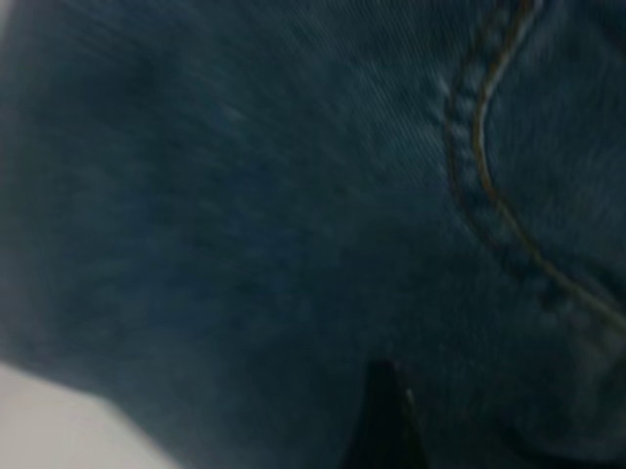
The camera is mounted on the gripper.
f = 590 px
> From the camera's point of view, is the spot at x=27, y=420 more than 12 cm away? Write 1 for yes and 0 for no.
1
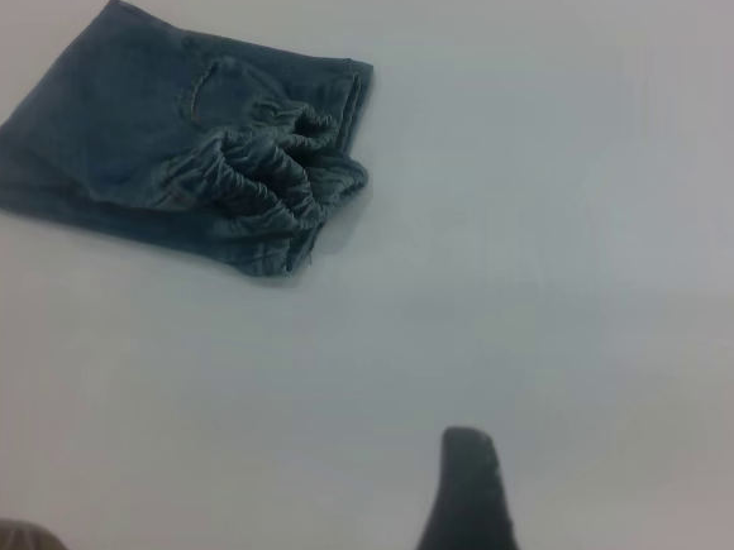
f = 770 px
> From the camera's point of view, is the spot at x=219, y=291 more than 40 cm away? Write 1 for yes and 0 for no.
1
